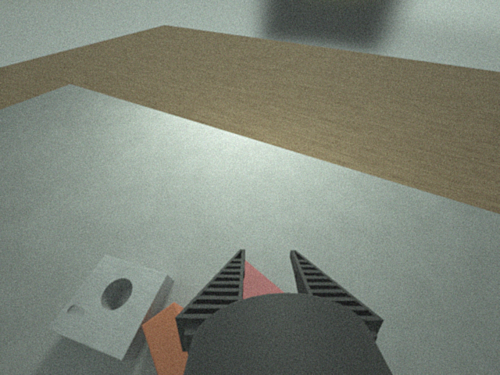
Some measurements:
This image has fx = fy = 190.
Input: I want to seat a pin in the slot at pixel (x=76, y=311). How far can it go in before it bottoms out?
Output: About 3 millimeters
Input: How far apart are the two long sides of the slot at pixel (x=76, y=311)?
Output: About 10 millimeters
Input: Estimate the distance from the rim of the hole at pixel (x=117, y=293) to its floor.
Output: About 34 millimeters
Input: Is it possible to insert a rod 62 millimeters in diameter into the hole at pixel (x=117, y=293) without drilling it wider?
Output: No
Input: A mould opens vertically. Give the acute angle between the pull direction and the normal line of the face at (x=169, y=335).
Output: About 0°
